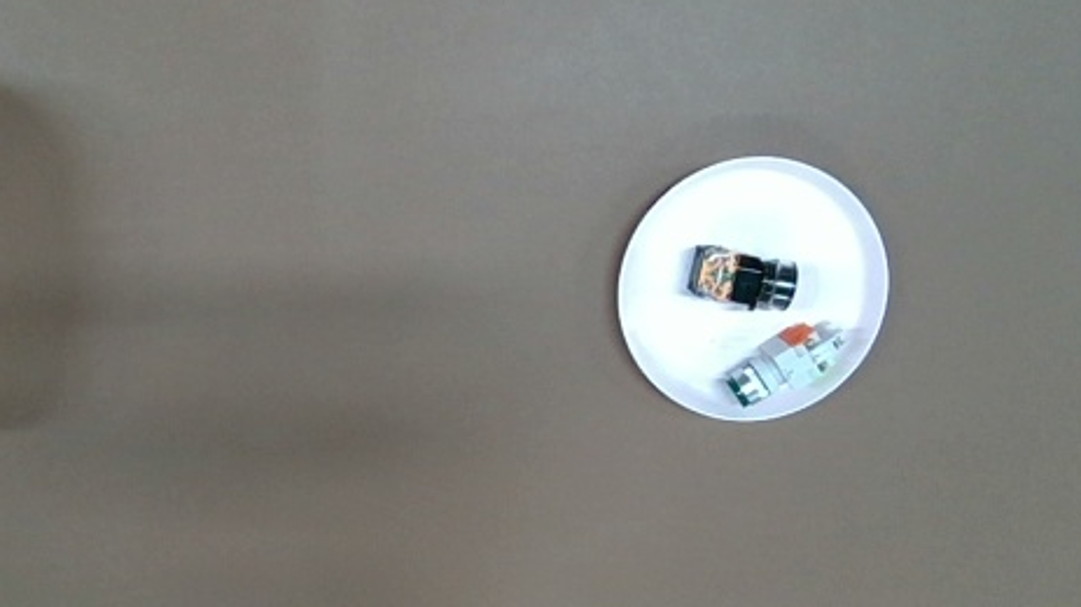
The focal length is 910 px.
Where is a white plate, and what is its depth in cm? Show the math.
Position in the image: (764, 206)
Opposite edges: (619, 288), (888, 288)
Size in the image = 888 − 619 = 269 px
Physical size ≈ 18.4 cm
Distance from the camera = focal length × physical size ÷ size in the image = 910 × 18.4 ÷ 269 = 62.2 cm
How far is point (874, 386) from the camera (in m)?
0.648
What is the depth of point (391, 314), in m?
0.657
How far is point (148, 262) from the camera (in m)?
0.658
